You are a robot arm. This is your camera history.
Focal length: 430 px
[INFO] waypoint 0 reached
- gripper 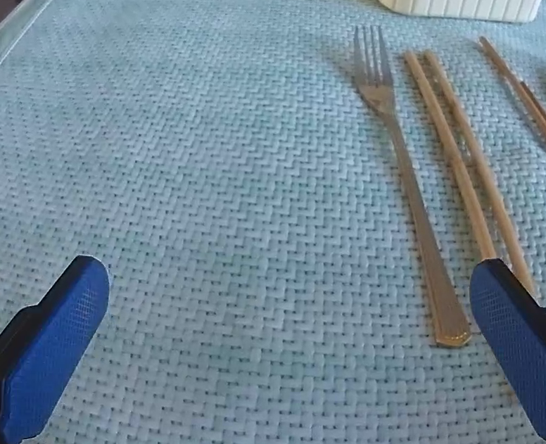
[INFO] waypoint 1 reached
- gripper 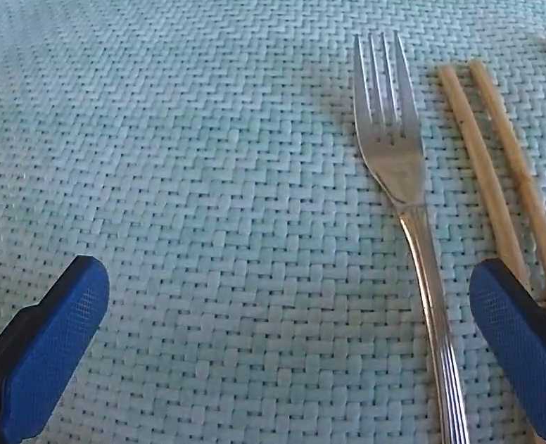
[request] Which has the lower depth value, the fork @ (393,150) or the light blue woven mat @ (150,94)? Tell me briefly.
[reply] Going with the fork.
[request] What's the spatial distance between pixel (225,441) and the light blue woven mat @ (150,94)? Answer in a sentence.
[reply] It's about 135 mm.
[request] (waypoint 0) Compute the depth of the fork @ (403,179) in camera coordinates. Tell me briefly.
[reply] Close to 208 mm.
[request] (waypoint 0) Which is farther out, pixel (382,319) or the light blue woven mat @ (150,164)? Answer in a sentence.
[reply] The more distant is the light blue woven mat @ (150,164).
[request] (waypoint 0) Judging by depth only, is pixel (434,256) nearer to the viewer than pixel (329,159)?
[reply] Yes
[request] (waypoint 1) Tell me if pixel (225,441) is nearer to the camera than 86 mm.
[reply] No
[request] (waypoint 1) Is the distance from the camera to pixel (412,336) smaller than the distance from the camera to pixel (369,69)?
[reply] Yes
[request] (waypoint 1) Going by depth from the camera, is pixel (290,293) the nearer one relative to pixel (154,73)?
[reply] Yes
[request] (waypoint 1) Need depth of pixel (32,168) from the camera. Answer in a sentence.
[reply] It's 158 mm away.
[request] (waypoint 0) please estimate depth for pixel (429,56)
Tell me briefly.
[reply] 264 mm or so.
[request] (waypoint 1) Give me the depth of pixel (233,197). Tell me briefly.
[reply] About 147 mm.
